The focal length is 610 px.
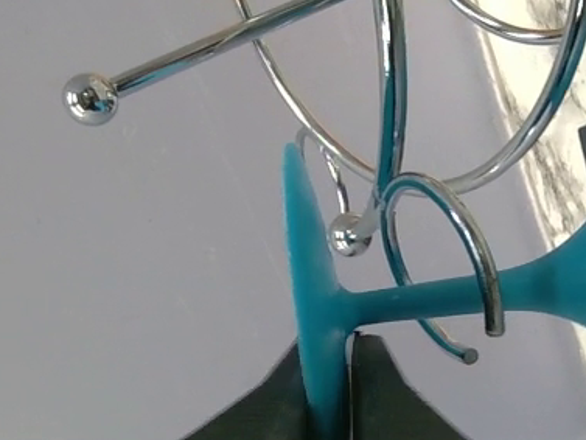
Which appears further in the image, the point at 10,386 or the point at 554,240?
the point at 554,240

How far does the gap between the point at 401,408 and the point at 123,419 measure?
1.412 ft

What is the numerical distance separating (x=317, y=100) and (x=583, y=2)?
0.36 metres

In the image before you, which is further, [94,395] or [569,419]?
[569,419]

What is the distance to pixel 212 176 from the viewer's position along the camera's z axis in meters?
0.48

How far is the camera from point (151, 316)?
1.562ft

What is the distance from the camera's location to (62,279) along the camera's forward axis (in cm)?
45.6

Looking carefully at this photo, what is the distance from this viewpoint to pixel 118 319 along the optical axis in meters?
0.47

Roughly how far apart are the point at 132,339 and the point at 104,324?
0.92 inches

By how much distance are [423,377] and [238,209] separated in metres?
0.23

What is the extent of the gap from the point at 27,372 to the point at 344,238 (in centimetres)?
34.9

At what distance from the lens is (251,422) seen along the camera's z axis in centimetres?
8.9

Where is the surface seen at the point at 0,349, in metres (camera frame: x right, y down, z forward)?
(-0.204, 0.092, 0.449)

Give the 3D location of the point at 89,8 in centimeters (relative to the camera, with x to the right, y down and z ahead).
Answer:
(-13.6, -14.2, 44.4)

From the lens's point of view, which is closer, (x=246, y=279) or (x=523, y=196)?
(x=246, y=279)

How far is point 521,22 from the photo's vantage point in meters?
0.46

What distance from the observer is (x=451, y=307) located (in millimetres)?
129

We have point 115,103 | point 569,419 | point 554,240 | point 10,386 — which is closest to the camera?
point 115,103

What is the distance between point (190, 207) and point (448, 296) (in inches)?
14.39

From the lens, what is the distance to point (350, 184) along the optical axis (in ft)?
1.66

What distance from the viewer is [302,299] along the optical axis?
0.351 ft

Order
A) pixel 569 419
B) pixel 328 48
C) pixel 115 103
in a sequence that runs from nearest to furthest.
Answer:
pixel 115 103, pixel 328 48, pixel 569 419

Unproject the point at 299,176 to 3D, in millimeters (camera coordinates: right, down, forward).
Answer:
(2, -9, 124)
